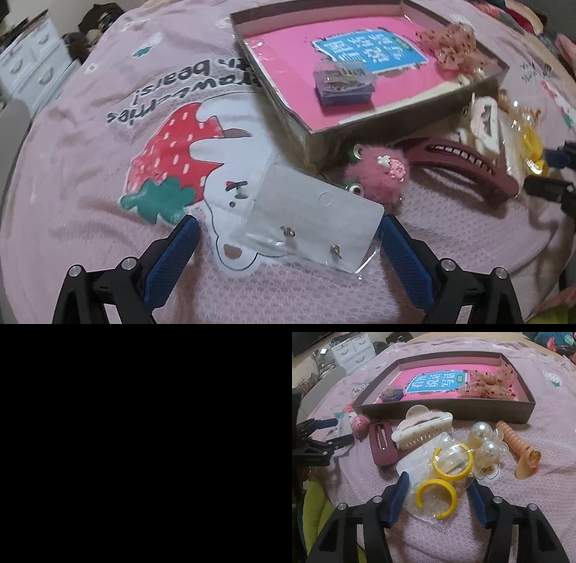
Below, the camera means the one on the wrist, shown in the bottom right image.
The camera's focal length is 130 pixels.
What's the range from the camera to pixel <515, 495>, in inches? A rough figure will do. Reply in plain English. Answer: The distance between the lens and pixel <515, 495> is 4 in.
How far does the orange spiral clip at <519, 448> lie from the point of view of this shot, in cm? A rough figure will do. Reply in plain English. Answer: From the lens, the orange spiral clip at <519, 448> is about 11 cm away.
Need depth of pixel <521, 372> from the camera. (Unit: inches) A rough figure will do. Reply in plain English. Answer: Pixel <521, 372> lies at roughly 8 in from the camera.
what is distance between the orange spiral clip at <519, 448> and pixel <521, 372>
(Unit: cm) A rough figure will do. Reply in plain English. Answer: Pixel <521, 372> lies at a distance from the orange spiral clip at <519, 448> of about 23 cm.
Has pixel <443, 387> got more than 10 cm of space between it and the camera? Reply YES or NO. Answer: YES
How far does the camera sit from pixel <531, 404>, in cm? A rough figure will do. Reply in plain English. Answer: Along the camera's viewing axis, pixel <531, 404> is 12 cm out.
